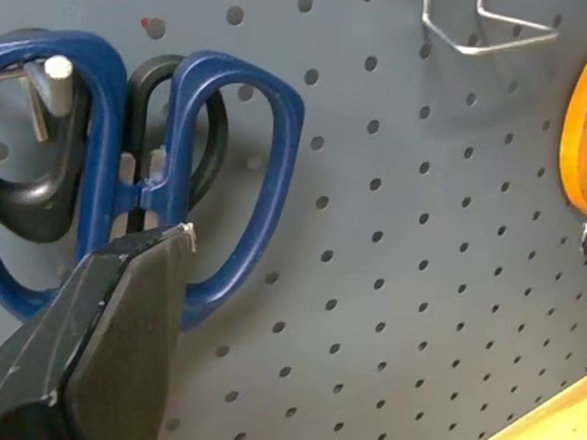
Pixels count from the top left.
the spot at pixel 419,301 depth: 0.275 m
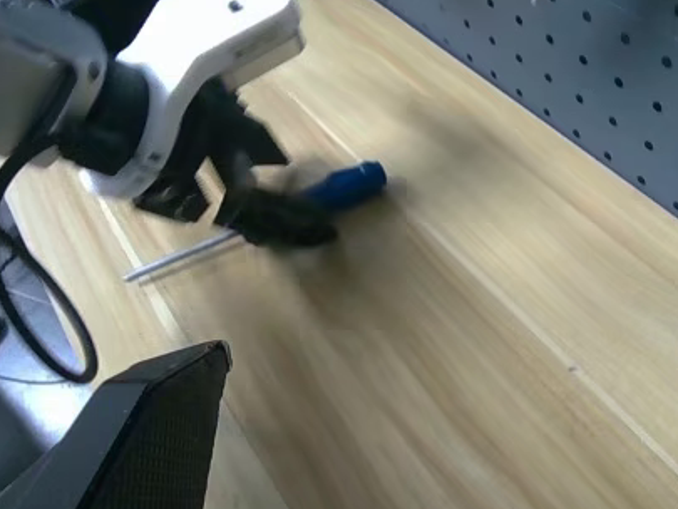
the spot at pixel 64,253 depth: 0.439 m
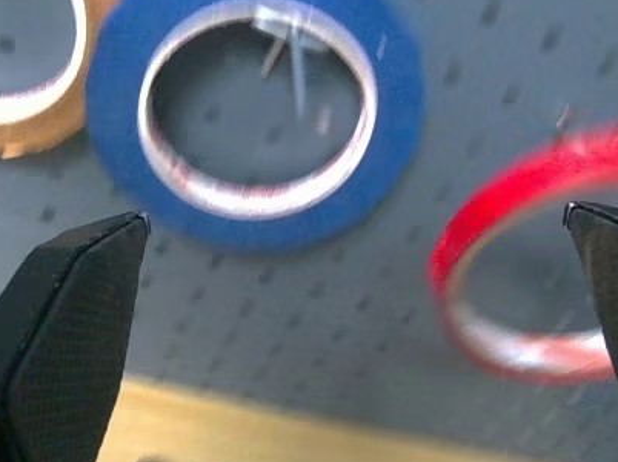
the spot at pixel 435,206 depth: 0.237 m
